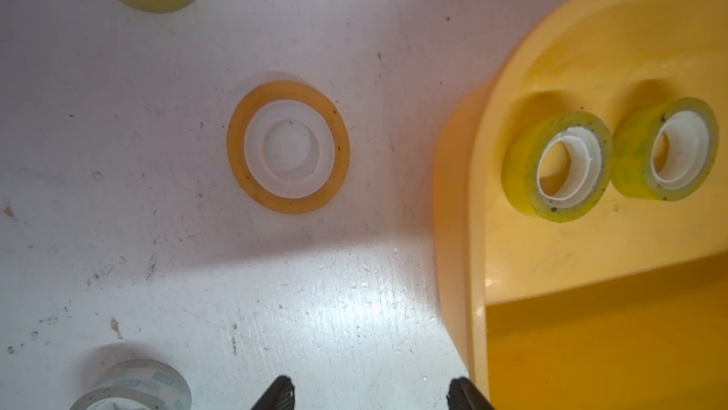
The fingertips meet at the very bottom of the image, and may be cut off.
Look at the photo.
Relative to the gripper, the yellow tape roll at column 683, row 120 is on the right.
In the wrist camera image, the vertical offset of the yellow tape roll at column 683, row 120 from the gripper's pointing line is 3 inches up.
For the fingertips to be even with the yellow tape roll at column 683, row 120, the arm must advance 3 inches.
